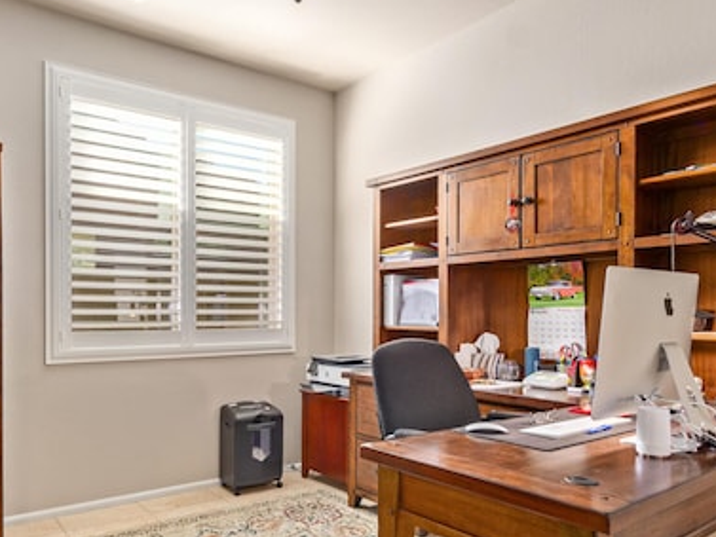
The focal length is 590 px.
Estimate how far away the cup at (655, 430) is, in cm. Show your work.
Edge pixels: (653, 403), (653, 457)
Real size ≈ 14.6 cm
Size in the image = 457 - 403 = 54 px
Distance = focal length × real size / size in the image = 590 × 14.6 / 54 = 159.5 cm
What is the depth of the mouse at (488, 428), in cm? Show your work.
Edge pixels: (463, 429), (508, 429)
Real size ≈ 14.5 cm
Size in the image = 508 - 463 = 45 px
Distance = focal length × real size / size in the image = 590 × 14.5 / 45 = 190.1 cm
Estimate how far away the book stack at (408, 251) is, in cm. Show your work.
Edge pixels: (379, 255), (436, 248)
Real size ≈ 35.4 cm
Size in the image = √((436 - 379)² + (255 - 248)²) = 57 px
Distance = focal length × real size / size in the image = 590 × 35.4 / 57 = 366.4 cm
